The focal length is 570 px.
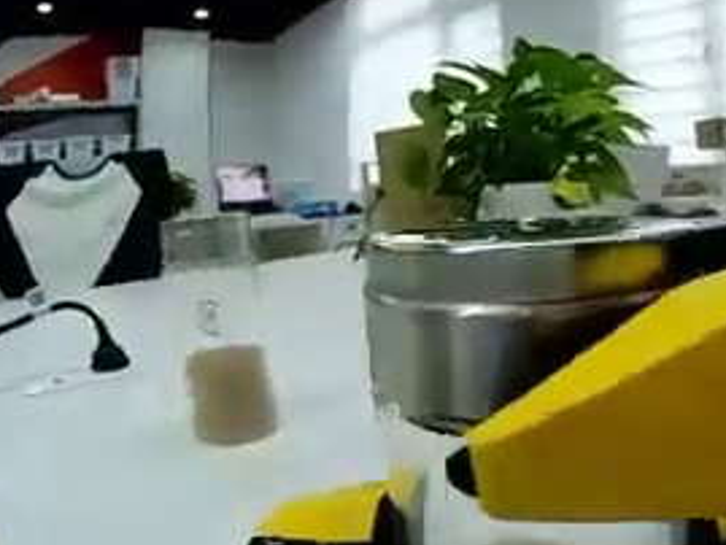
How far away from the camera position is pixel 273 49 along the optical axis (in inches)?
215.00

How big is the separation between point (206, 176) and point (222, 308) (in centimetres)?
506.1

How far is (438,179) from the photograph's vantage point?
0.848 meters

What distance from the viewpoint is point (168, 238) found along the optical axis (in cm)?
29.5

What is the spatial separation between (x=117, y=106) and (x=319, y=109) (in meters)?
1.863

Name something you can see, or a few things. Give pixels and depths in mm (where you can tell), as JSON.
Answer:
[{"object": "potted plant", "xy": [533, 122], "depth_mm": 788}, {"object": "white table", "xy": [74, 460]}, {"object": "lid", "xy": [479, 303], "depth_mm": 66}]

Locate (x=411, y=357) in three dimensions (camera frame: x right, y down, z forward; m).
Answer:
(0.006, 0.011, 0.074)

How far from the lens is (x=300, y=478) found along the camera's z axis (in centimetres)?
26.4

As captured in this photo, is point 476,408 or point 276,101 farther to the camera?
point 276,101

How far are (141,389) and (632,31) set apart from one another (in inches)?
102.16

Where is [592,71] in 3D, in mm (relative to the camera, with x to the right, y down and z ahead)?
(344, -316, 790)

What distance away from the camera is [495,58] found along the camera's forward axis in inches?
119.01

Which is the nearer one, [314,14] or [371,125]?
[371,125]

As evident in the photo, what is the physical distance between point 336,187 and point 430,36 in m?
1.593

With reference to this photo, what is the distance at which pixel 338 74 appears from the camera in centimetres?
448.1

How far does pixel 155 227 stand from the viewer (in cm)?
109.0

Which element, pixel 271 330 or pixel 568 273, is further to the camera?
pixel 271 330

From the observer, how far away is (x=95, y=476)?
0.268 meters
